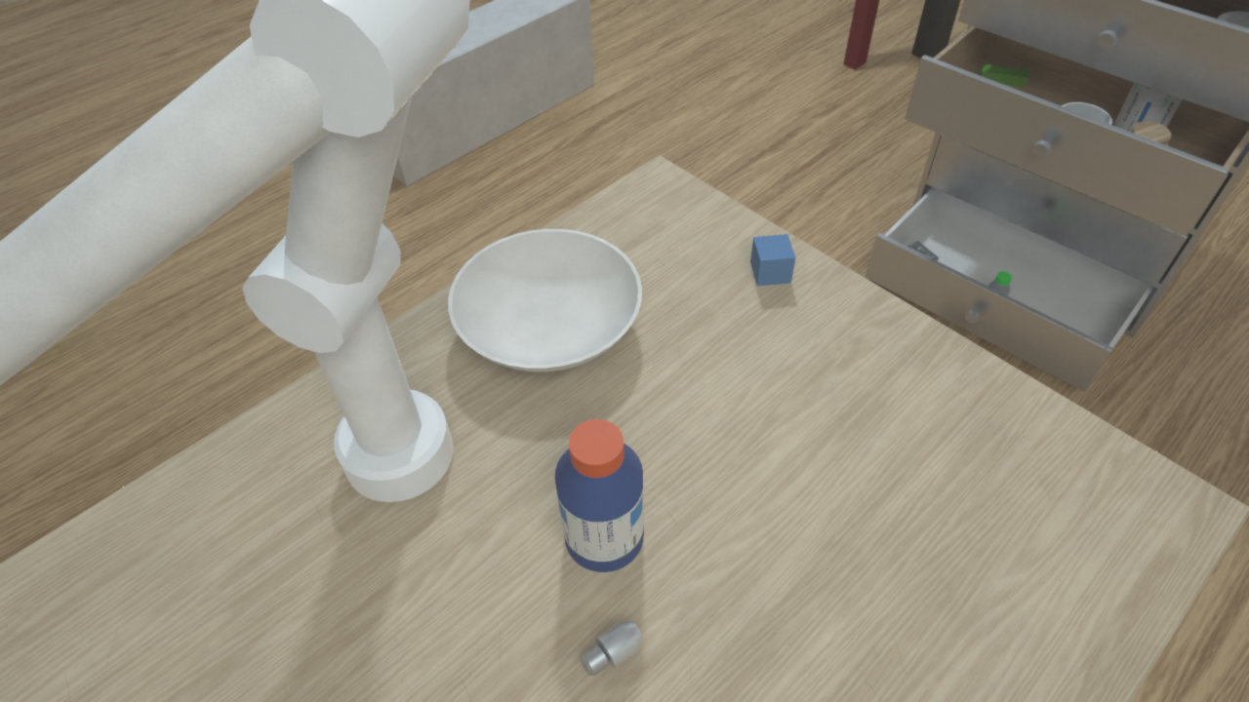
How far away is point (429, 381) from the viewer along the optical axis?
0.623 metres

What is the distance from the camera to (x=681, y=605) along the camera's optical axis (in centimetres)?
50.5

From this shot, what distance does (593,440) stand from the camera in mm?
456

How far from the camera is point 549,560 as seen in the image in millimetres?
527

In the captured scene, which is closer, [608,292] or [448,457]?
[448,457]

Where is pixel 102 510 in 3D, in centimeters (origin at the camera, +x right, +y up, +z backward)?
(-34.8, -10.6, -55.8)

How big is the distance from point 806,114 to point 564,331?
6.205ft

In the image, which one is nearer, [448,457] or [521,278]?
[448,457]

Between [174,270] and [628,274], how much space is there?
1.717 m

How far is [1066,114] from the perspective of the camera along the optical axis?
135.3 centimetres

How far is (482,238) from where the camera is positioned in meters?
2.031

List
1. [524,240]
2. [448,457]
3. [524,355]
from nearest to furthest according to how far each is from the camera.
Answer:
[448,457] → [524,355] → [524,240]

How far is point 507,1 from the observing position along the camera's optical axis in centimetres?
222.1

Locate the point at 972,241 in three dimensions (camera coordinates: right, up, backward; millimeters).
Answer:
(817, 258, -1962)

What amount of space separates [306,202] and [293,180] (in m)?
0.011

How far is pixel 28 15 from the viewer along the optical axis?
2811 millimetres

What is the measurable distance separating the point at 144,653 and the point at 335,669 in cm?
11.6
